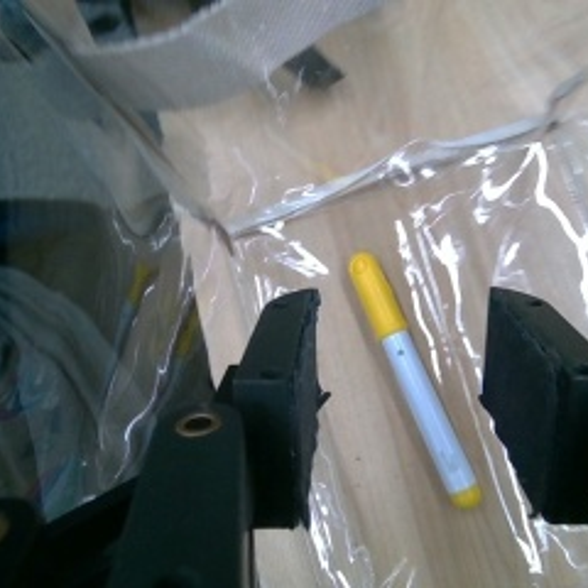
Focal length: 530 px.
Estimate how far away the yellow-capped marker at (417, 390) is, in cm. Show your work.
Actual size ~ 13.7 cm
Endpoints: (357, 253), (468, 506)
Apparent size = sqrt((468 - 357)**2 + (506 - 253)**2) = 276 px
Distance = focal length * actual size / apparent size = 530 * 13.7 / 276 = 26.3 cm
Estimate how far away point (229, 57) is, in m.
0.137
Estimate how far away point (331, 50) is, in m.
0.324
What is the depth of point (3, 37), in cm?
9.7
